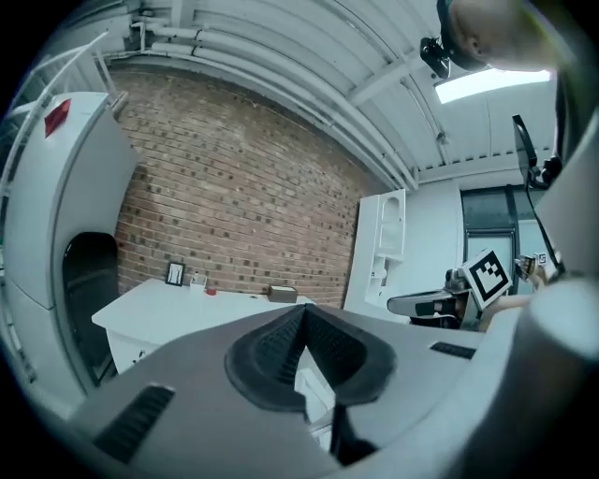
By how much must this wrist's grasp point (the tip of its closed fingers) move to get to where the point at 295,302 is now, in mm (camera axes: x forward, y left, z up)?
(880, 58, -434)

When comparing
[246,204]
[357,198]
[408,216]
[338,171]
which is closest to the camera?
[246,204]

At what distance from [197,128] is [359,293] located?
2056 mm

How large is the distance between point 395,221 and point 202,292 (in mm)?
1708

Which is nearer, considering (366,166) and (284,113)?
(284,113)

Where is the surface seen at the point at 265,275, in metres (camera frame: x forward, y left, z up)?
(1.072, 0.289, -0.304)

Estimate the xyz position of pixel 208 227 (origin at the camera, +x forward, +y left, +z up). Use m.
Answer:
(0.858, 0.637, 0.063)

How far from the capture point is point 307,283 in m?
1.28

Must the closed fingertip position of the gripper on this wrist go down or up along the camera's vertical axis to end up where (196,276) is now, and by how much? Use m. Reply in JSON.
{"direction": "down", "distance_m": 0.202}

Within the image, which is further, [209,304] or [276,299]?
[276,299]

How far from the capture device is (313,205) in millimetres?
1312

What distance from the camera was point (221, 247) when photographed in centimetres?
90.5

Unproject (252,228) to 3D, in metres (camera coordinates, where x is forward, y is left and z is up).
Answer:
(1.021, 0.372, 0.062)

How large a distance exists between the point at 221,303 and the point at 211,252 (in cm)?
36.0

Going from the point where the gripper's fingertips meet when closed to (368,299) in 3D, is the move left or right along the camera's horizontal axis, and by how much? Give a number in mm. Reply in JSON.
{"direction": "right", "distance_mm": 663}

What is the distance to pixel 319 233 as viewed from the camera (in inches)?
53.32

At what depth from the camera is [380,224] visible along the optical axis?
1.35 m

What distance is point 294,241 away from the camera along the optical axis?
1211mm

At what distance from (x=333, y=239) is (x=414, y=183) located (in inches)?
67.11

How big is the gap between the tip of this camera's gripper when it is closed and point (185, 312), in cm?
73.5

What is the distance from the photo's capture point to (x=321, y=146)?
4.533ft

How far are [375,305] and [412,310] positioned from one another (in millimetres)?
1257

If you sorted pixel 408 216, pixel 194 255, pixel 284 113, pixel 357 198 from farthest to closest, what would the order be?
pixel 408 216, pixel 357 198, pixel 284 113, pixel 194 255

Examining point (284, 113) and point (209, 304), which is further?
point (284, 113)

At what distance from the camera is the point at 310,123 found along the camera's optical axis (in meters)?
1.31

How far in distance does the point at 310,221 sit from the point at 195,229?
93.0 cm

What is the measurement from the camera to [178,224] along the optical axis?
2.466 ft
